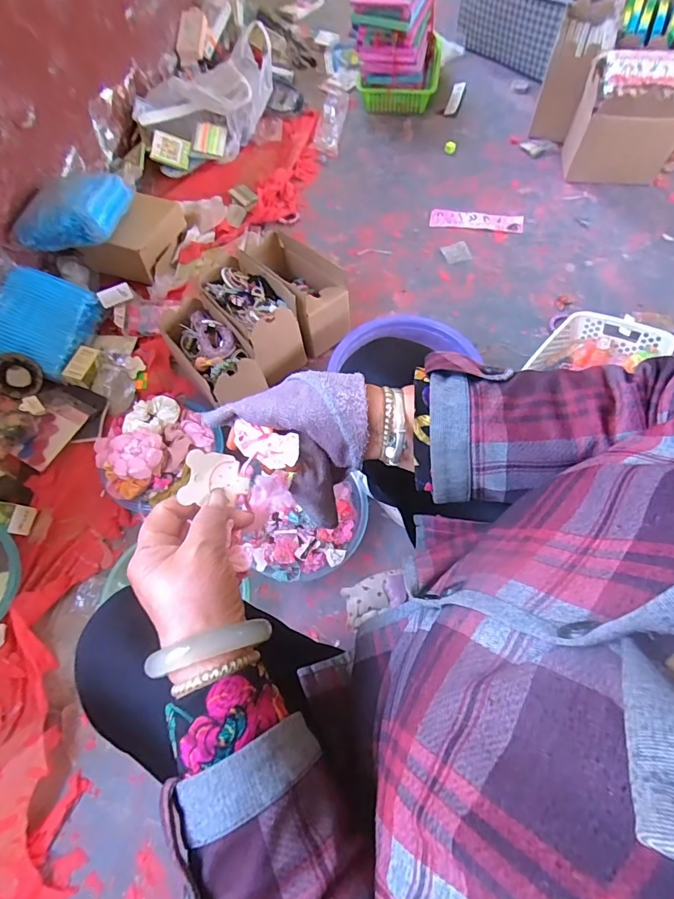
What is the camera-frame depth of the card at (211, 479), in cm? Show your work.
Edges: (179, 488), (248, 488)
Real size parallel to the image plane ~ 5.1 cm
Size in the image = 248 - 179 = 69 px
Focal length ~ 440 px
Distance from the camera = focal length * real size / size in the image = 440 * 5.1 / 69 = 32.5 cm
